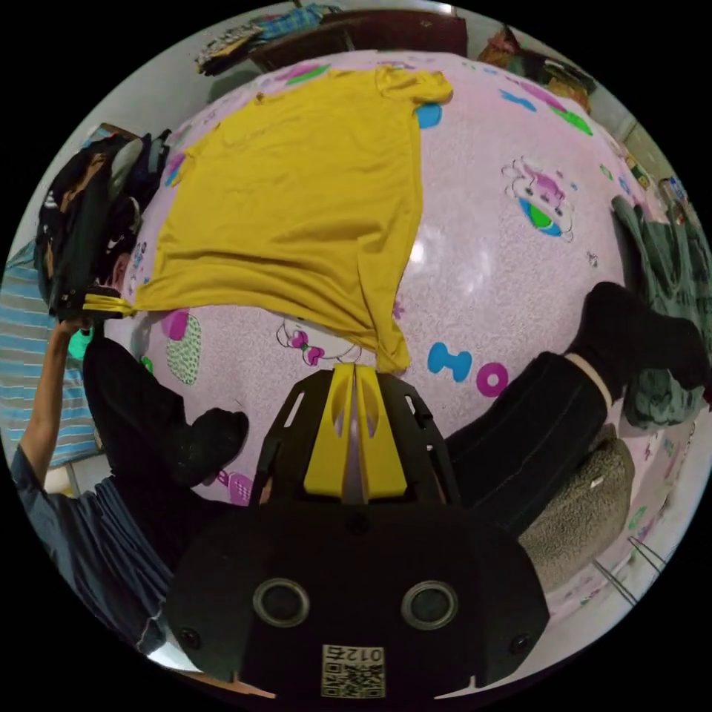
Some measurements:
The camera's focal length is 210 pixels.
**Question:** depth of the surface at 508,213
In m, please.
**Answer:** About 0.180 m

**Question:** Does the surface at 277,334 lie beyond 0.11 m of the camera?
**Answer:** Yes

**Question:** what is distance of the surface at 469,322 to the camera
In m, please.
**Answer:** About 0.209 m

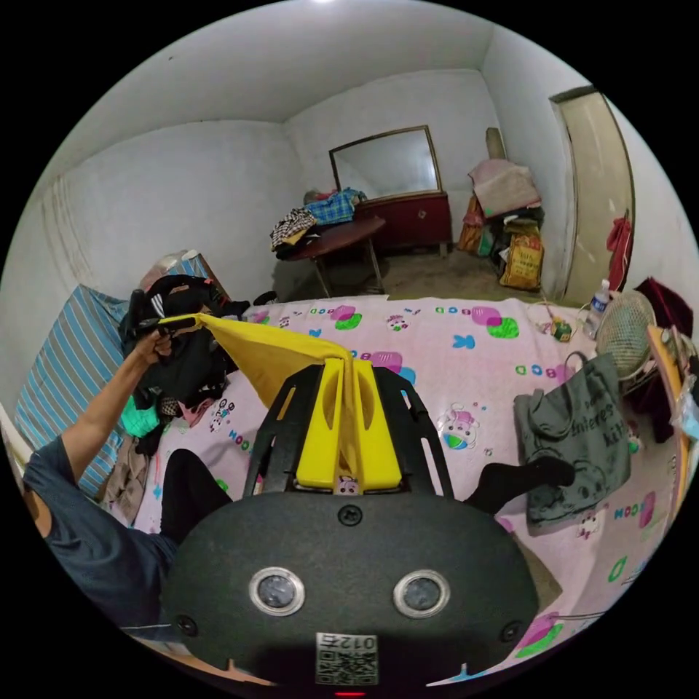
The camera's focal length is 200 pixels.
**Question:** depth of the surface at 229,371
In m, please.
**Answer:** About 1.082 m

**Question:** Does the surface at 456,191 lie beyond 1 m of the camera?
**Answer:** Yes

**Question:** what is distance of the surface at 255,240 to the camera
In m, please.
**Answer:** About 2.328 m

